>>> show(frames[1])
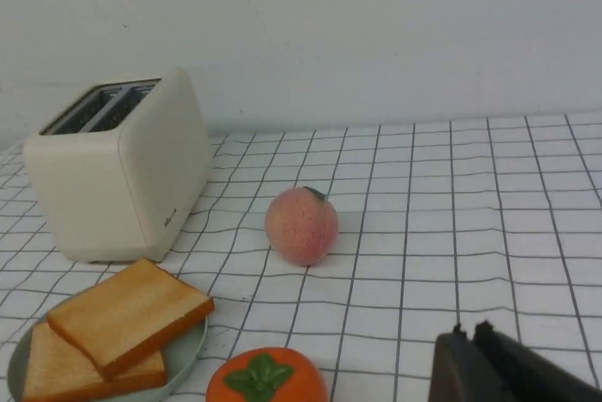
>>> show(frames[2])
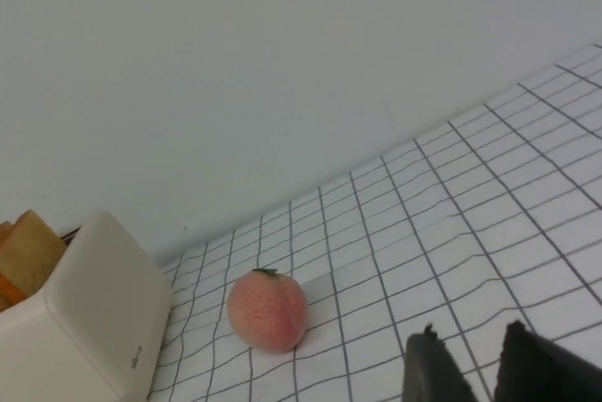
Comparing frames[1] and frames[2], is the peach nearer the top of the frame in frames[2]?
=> No.
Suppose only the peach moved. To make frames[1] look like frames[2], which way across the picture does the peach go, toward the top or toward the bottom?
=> Toward the bottom.
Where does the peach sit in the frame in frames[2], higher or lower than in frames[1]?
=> Lower.
